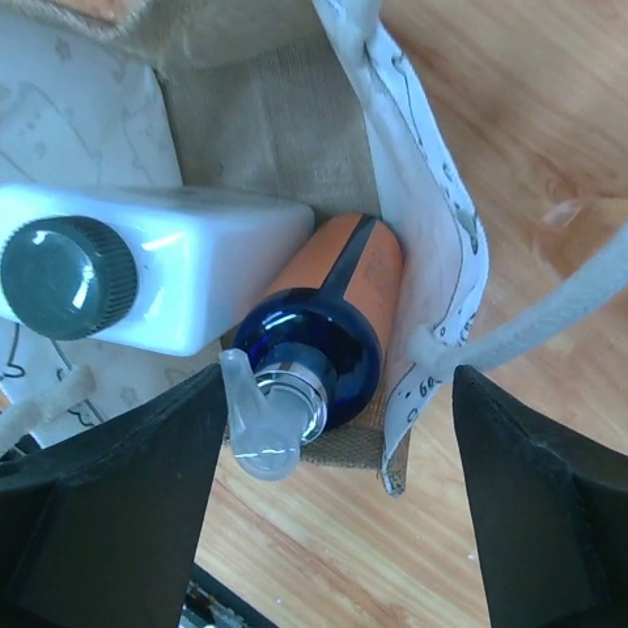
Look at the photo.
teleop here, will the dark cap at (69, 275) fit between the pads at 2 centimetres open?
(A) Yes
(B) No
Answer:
B
